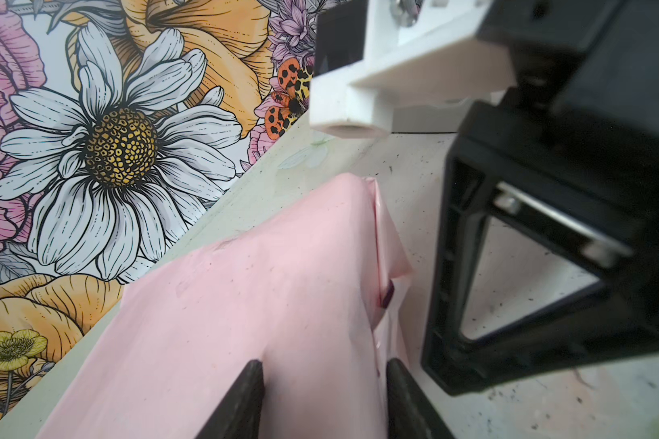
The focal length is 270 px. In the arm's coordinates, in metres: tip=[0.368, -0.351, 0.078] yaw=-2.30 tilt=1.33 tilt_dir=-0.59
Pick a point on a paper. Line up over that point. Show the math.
Paper: pixel (221, 323)
Where the gripper would land: (323, 379)
Gap right in the picture: about -0.050 m
Gap up in the picture: about 0.029 m
Picture right, in the arm's axes = (cos(yaw), sin(yaw)) = (cos(-2.30), sin(-2.30)) = (-0.666, -0.746)
Picture up, in the arm's axes = (-sin(yaw), cos(yaw)) = (0.746, -0.666)
Move = gap right * picture right + gap up * picture up = -0.050 * (-0.666, -0.746) + 0.029 * (0.746, -0.666) = (0.055, 0.018) m
New position = tip + move = (0.368, -0.351) + (0.055, 0.018) = (0.423, -0.333) m
Distance to move = sqrt(0.055^2 + 0.018^2) = 0.058 m
Lined up before the move (within 0.02 m)? 0.058 >= 0.02, so no
